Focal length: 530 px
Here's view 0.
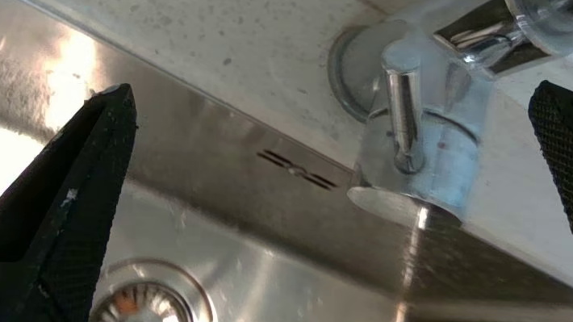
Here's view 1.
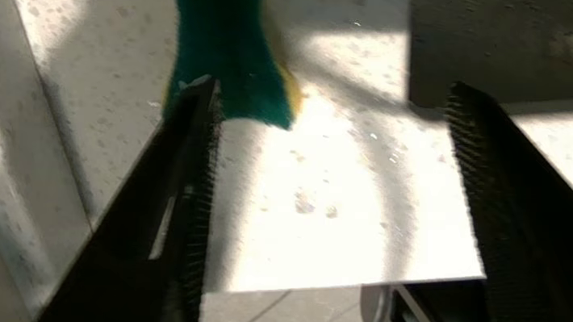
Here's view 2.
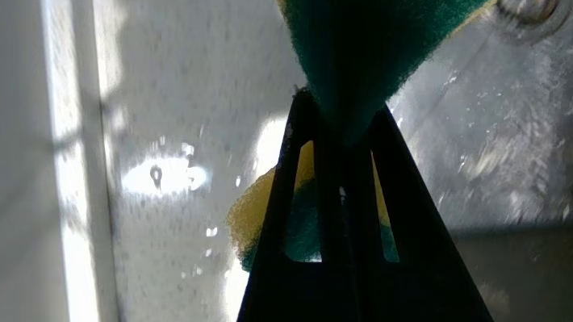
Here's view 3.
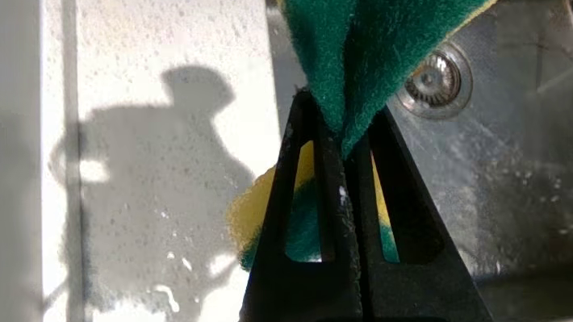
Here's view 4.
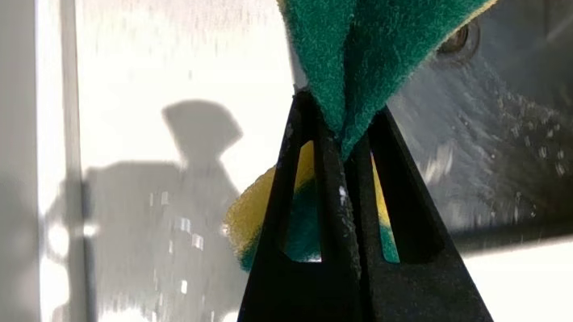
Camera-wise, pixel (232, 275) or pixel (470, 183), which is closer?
pixel (232, 275)
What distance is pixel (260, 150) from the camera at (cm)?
35.9
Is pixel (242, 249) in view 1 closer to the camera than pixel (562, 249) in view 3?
yes
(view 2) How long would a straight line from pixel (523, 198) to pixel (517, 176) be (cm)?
2.5
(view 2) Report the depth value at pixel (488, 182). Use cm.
57.3
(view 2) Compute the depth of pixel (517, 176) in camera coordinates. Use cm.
57.2
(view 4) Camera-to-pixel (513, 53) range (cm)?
65.5
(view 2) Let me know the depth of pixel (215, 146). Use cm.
32.4
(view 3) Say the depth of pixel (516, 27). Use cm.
69.5
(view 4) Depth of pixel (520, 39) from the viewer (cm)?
66.0
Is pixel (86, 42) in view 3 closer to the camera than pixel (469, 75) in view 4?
yes
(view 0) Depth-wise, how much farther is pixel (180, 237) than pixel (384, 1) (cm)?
11.1
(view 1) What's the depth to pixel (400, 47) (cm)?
21.5
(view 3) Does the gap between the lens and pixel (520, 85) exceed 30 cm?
yes
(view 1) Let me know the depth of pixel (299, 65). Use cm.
22.0
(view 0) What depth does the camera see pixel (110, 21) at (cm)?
23.7
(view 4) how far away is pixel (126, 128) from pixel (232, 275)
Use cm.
12.0
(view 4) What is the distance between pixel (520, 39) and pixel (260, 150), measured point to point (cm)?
46.0
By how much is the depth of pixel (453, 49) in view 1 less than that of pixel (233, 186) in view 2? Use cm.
4.9
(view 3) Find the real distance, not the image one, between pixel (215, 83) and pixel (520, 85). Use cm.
46.9
